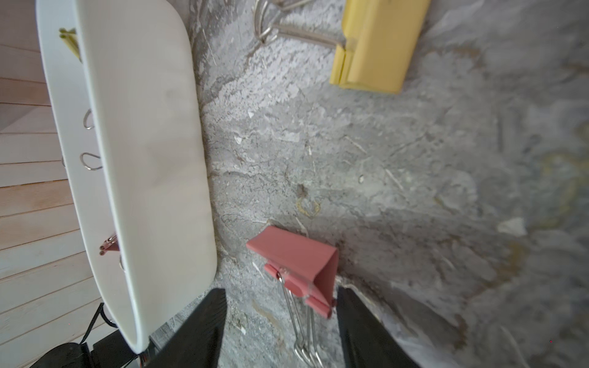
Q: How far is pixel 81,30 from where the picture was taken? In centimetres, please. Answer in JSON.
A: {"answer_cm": 9.6}
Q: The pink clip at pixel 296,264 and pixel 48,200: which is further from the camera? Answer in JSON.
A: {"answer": "pixel 48,200"}
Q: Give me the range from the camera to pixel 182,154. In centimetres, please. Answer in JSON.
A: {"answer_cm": 14.3}
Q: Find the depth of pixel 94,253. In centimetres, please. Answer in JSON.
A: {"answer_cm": 21.9}
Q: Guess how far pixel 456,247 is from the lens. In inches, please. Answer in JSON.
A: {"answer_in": 3.0}
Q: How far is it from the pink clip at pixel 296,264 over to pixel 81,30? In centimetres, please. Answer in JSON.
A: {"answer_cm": 14.3}
